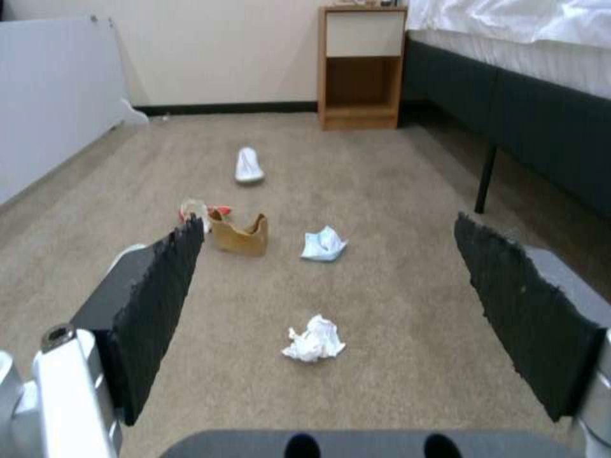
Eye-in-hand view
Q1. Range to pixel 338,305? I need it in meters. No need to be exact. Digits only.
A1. 0.71

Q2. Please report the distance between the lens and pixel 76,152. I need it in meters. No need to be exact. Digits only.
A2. 1.37

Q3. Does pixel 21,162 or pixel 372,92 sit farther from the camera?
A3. pixel 372,92

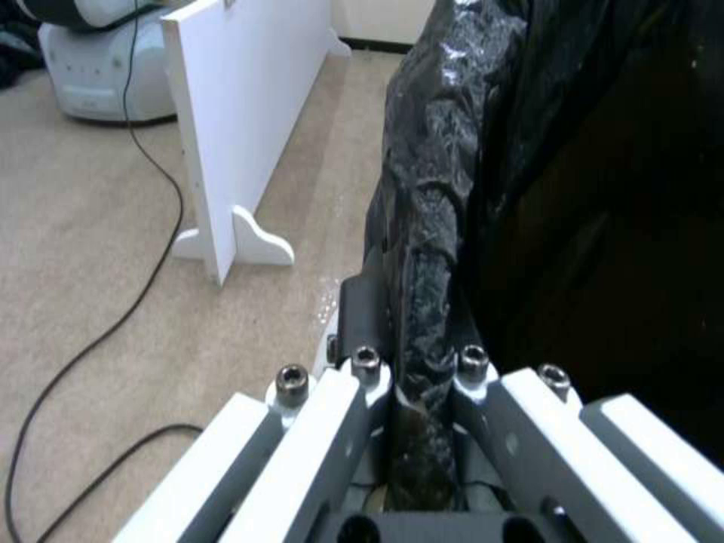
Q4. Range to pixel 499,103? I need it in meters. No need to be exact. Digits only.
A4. 0.12

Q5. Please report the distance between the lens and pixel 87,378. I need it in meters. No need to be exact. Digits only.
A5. 0.65

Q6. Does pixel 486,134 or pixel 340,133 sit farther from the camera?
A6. pixel 340,133

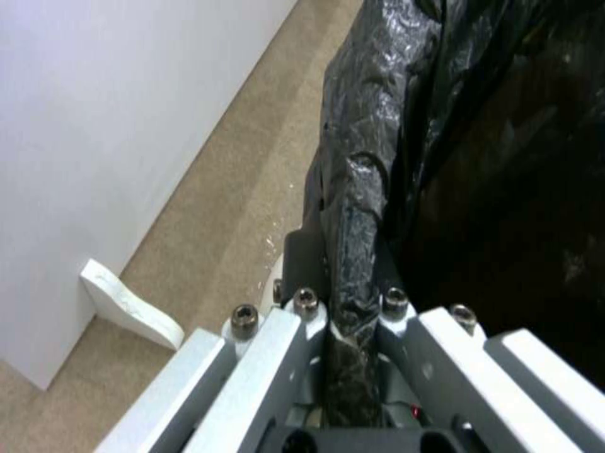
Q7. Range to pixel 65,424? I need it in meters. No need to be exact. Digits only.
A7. 0.43

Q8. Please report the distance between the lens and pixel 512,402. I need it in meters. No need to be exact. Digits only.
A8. 0.06

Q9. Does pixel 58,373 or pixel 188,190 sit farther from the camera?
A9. pixel 188,190

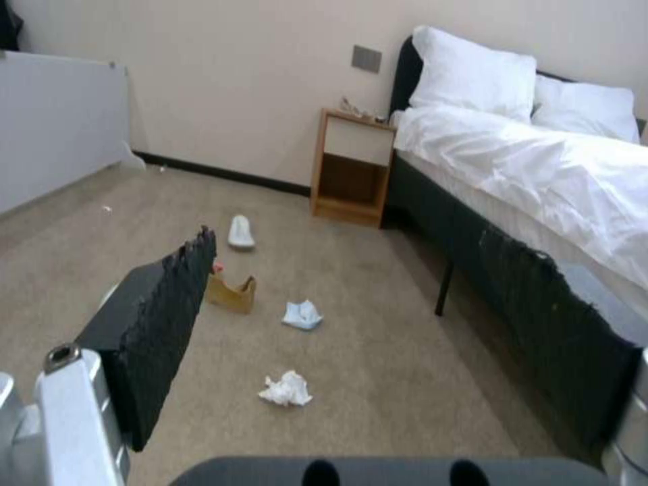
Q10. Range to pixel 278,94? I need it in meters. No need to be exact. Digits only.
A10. 1.99

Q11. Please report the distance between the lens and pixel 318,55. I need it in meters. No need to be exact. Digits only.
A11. 1.96

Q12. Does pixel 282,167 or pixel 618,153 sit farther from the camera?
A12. pixel 282,167

